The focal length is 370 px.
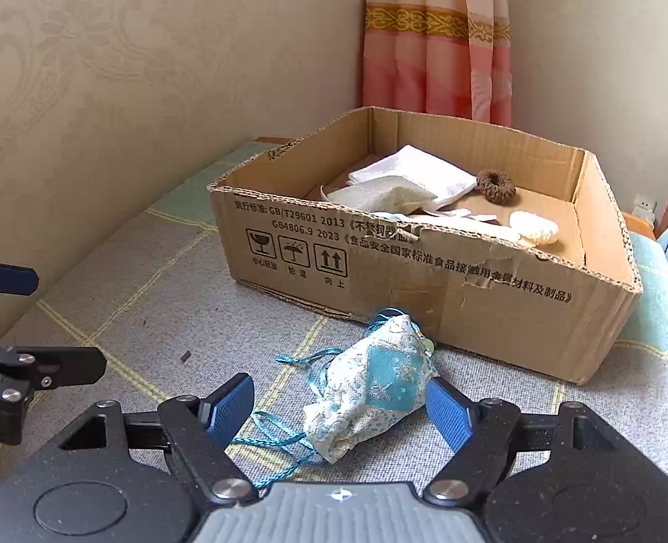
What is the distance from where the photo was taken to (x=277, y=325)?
23.0 centimetres

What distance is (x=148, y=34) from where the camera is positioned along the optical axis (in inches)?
12.05

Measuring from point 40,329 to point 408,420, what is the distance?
0.964 feet

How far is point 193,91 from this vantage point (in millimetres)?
398

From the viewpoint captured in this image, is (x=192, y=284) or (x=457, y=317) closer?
(x=457, y=317)

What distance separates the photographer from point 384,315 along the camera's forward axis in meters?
0.209

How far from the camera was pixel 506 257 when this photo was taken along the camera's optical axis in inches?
6.02

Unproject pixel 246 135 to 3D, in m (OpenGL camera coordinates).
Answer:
(-0.131, 0.204, -0.515)

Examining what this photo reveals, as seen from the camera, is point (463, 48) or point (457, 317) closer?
point (457, 317)

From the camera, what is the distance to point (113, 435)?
0.220 feet

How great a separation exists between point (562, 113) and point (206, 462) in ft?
3.991

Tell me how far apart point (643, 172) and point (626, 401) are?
112.7 cm

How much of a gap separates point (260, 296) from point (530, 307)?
0.565ft

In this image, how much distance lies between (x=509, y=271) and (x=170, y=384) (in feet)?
0.638

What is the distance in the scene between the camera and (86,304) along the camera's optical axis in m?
0.255

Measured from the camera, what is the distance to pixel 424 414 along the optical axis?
173 millimetres

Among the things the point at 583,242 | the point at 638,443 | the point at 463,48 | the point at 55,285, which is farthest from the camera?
the point at 463,48

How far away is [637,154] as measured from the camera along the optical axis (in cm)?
81.9

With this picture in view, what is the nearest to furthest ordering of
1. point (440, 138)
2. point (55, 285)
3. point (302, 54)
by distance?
point (55, 285), point (440, 138), point (302, 54)

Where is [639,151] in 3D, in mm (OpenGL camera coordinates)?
(942, 396, -810)

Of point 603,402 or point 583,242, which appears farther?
point 583,242

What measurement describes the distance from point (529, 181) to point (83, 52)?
1.548 feet

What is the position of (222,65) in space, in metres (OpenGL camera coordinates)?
(-0.149, 0.278, -0.422)
